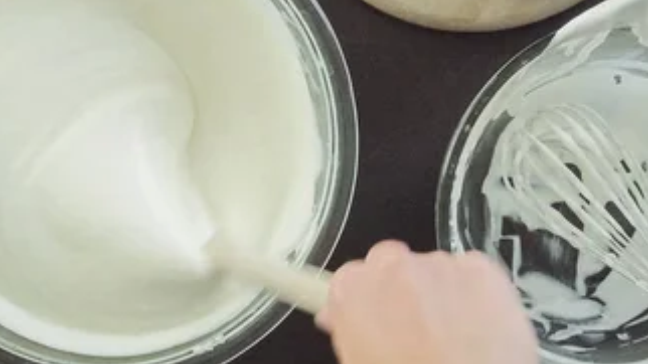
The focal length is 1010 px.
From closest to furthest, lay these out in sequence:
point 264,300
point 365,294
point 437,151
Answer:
point 365,294 < point 264,300 < point 437,151

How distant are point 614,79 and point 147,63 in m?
0.35

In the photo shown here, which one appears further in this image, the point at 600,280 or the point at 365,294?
the point at 600,280

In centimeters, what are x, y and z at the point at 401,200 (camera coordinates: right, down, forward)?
(6, 1, 83)

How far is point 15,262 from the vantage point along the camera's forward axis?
676 millimetres

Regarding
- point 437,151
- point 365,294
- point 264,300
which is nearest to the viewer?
point 365,294

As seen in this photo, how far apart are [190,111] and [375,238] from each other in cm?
21

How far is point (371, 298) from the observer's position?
571 millimetres

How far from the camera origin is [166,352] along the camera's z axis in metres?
0.68

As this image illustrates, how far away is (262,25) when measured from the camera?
695mm

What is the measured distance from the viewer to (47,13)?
675 millimetres

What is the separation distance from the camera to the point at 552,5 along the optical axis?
2.61ft

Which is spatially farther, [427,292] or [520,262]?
[520,262]

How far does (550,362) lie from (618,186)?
13cm

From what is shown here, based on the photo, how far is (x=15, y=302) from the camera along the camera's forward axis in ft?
2.24

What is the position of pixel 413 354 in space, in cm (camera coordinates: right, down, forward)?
(5, 10, 57)

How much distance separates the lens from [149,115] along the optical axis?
0.68 meters

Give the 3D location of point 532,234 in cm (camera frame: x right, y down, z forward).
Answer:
(16, 4, 80)

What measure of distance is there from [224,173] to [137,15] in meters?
0.13

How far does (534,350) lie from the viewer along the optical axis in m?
0.59

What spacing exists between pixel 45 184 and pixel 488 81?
0.35 metres

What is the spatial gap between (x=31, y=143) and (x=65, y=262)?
83 mm

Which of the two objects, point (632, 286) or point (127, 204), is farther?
point (632, 286)
